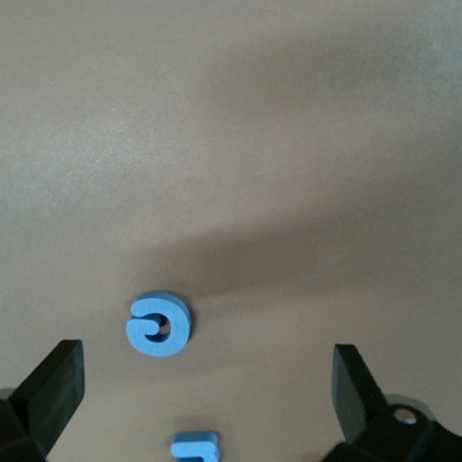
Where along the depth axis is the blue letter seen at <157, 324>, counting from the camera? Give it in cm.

Roughly 21.1 centimetres

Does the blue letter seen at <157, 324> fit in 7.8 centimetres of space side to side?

Yes

